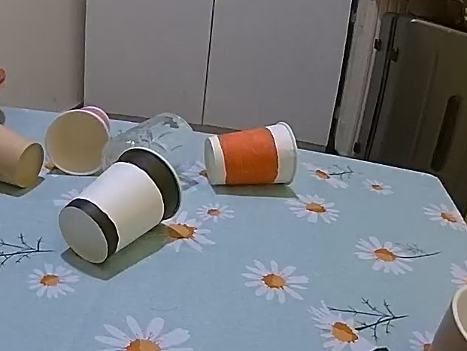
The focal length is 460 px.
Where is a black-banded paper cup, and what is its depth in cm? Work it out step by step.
Pixel: (134, 195)
Edge pixels: (74, 251), (169, 165)
Size in the image = sqrt((169 - 74)^2 + (251 - 165)^2) = 128 px
Physical size ≈ 10.8 cm
Depth = focal length * physical size / size in the image = 460 * 10.8 / 128 = 38.8 cm
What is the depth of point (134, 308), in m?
0.335
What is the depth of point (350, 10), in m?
1.435
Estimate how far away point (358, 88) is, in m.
1.436
